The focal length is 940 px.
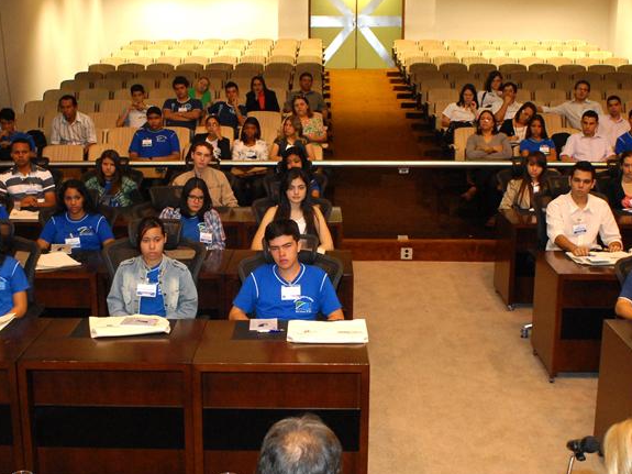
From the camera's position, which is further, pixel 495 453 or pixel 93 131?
pixel 93 131

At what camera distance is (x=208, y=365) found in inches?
161

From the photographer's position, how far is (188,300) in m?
5.08

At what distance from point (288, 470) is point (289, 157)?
573 cm

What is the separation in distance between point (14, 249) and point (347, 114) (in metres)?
9.96

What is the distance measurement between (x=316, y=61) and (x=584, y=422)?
455 inches

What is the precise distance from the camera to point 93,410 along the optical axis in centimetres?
429

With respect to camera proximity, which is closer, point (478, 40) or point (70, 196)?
point (70, 196)

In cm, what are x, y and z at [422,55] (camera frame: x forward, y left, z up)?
(1685, -188, 319)

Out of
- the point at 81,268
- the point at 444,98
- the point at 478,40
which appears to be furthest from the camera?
the point at 478,40

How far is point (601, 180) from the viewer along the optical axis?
840cm

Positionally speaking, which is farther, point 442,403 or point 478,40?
point 478,40

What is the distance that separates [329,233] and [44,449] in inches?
115

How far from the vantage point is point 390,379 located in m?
6.06

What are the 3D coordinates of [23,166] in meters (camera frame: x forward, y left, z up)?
(8.04, 2.50, 0.60)

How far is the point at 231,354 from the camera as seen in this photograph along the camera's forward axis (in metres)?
4.18

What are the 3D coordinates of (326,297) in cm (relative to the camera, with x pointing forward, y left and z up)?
(494, -6, -32)

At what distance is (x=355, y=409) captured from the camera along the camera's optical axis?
13.7 ft

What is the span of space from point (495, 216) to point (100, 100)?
6.23 m

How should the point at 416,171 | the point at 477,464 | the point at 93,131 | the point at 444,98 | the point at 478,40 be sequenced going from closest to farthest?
the point at 477,464 → the point at 416,171 → the point at 93,131 → the point at 444,98 → the point at 478,40

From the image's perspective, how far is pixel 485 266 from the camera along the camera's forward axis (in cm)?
887

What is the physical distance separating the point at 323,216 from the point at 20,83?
29.7 ft

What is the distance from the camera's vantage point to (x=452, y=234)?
9.07m
